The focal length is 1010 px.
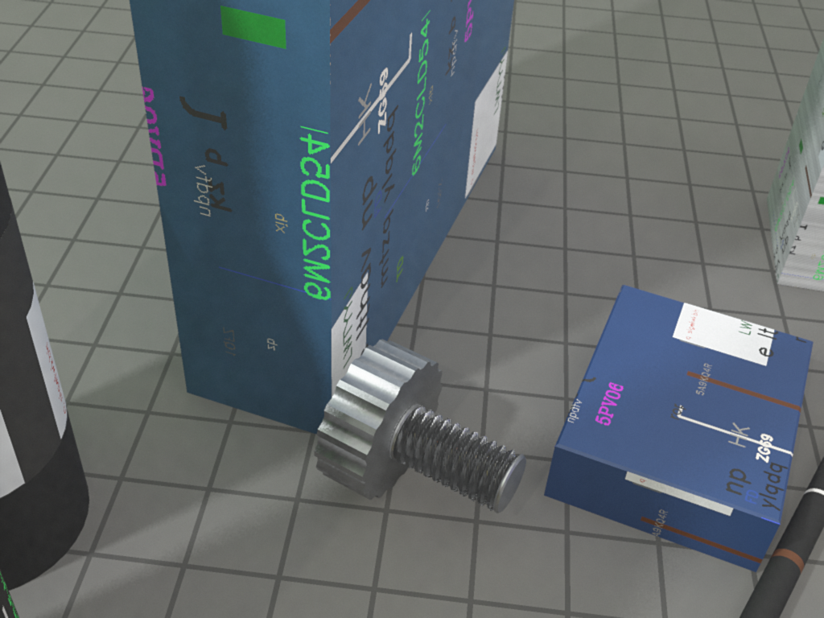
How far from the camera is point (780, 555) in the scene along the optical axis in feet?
1.01

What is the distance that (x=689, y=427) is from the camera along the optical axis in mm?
322

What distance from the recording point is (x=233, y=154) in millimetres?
279

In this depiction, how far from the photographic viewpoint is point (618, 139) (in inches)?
19.51

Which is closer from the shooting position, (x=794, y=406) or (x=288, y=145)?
(x=288, y=145)

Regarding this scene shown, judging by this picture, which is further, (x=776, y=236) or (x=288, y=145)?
(x=776, y=236)

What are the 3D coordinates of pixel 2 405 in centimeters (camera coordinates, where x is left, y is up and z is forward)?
(10.4, -2.5, 25.7)

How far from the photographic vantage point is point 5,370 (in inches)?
9.93

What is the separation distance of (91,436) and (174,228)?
0.09 m

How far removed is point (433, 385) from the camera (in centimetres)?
32.6

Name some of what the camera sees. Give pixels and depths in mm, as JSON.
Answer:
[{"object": "bolt", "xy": [401, 431], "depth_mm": 309}]

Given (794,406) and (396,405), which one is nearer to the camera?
(396,405)

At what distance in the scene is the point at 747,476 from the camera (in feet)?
1.01

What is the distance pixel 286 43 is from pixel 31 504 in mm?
146

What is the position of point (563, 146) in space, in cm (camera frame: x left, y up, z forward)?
(-7.3, 7.9, 48.8)

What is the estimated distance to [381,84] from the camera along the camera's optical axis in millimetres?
292

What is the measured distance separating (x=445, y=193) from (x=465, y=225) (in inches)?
1.35

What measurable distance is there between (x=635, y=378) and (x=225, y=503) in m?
0.14
